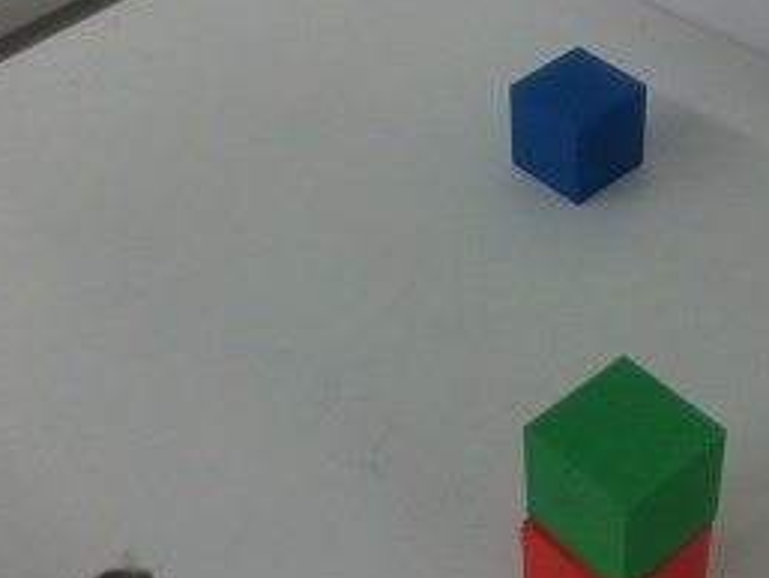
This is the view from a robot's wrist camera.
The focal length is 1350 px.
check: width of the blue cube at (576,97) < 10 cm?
yes

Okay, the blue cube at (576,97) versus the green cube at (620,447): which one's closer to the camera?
the green cube

